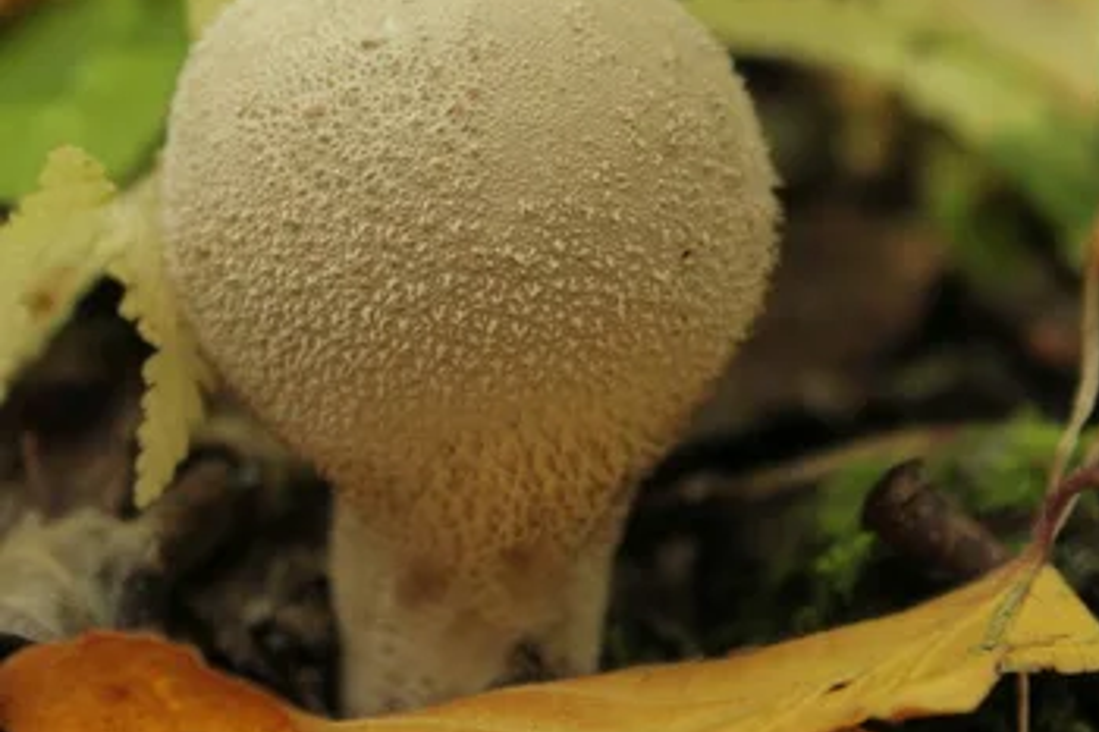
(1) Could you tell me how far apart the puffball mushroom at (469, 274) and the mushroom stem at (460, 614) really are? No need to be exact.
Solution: 3 centimetres
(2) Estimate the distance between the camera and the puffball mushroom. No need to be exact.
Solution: 18 centimetres
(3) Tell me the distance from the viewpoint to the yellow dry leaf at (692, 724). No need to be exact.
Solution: 17 centimetres
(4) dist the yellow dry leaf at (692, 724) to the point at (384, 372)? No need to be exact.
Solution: 3 centimetres
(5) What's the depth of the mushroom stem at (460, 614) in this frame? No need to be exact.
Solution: 20 centimetres
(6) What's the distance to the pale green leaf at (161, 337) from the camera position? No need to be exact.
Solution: 19 centimetres
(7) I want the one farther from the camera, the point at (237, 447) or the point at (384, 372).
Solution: the point at (237, 447)
